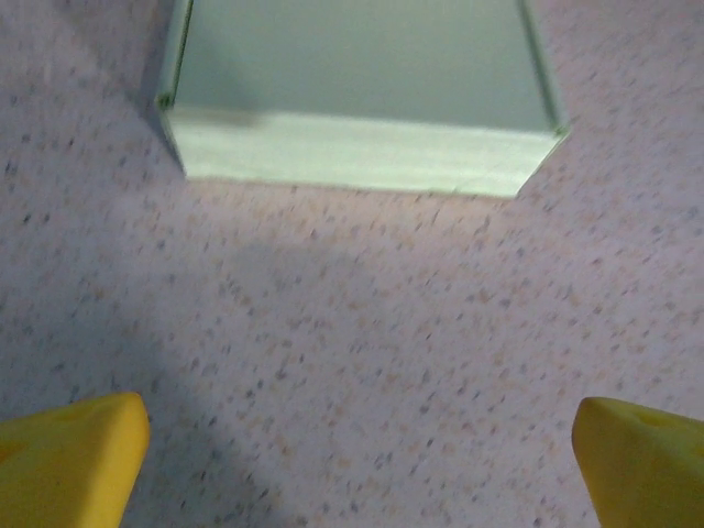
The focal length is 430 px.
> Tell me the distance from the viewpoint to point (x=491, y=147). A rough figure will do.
17 centimetres
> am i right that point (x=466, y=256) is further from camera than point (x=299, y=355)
yes
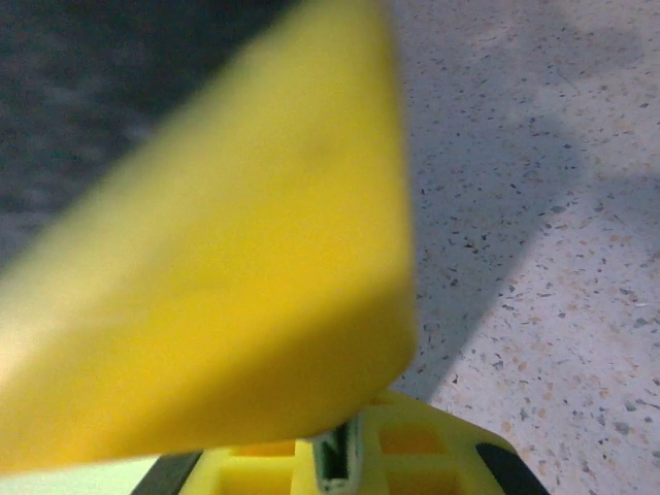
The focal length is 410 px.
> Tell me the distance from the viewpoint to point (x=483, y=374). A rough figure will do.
14 centimetres
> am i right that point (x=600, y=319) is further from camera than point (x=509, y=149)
no
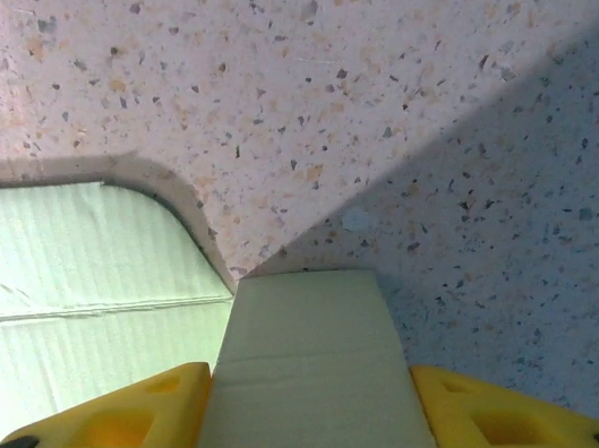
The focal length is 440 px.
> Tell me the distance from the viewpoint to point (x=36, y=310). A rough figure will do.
13 centimetres
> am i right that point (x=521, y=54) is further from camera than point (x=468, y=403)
yes
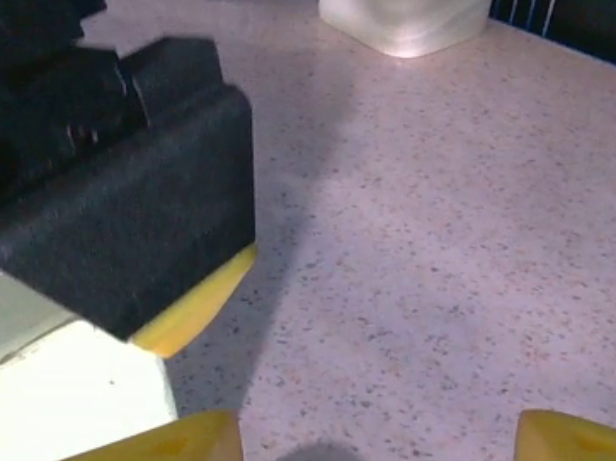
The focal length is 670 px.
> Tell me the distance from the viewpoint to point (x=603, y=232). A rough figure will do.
36 centimetres
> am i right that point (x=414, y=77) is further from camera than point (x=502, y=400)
yes
